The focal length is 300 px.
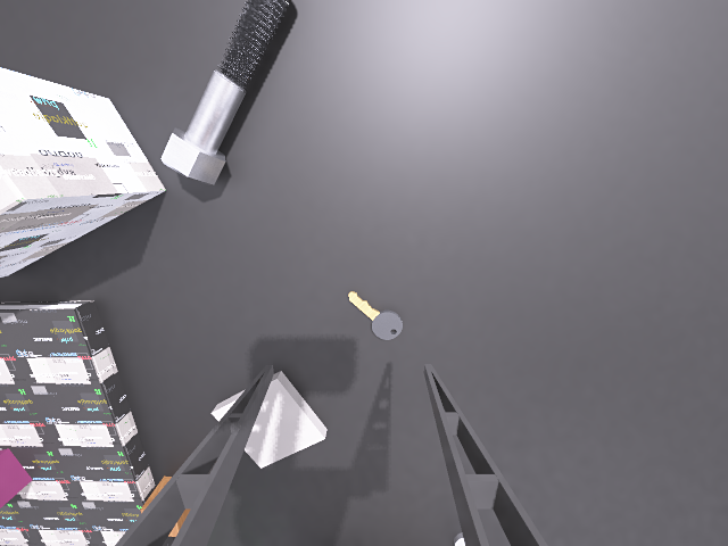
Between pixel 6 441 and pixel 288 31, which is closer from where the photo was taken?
pixel 288 31

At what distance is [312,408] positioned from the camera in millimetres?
218

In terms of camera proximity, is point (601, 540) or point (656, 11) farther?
point (601, 540)

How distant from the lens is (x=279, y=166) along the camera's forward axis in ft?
0.554

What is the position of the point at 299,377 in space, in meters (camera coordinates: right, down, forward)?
(-0.045, 0.072, 0.210)

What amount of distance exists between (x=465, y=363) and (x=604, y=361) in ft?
0.290

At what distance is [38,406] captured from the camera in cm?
21.1

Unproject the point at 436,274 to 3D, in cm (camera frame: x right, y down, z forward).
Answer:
(4.4, 0.1, 18.4)

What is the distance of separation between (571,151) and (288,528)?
1.126 feet

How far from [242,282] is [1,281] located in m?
0.160

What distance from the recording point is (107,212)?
6.41 inches

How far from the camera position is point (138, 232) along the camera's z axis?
0.184 meters

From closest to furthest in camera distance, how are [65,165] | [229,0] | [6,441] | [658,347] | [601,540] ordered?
[65,165], [229,0], [658,347], [6,441], [601,540]

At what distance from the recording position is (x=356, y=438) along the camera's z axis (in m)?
0.225

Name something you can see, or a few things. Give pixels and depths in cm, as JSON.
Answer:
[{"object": "book", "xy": [67, 429], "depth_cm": 21.6}, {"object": "bolt", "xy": [223, 96], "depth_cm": 14.2}, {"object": "key", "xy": [379, 319], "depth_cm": 19.1}, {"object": "tile", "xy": [279, 423], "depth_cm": 21.2}]

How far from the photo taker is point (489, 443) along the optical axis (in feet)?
0.724

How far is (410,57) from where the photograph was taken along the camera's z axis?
15.1cm

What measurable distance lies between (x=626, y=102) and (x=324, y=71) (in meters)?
0.153
